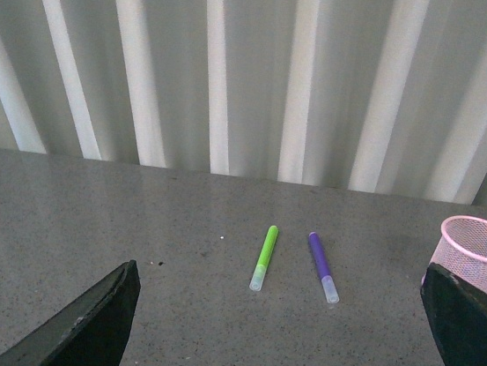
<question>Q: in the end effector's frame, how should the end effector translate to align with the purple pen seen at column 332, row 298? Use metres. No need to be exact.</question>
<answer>0.10 meters right; 0.26 meters down</answer>
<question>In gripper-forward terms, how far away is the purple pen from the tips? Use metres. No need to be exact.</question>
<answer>0.25 meters</answer>
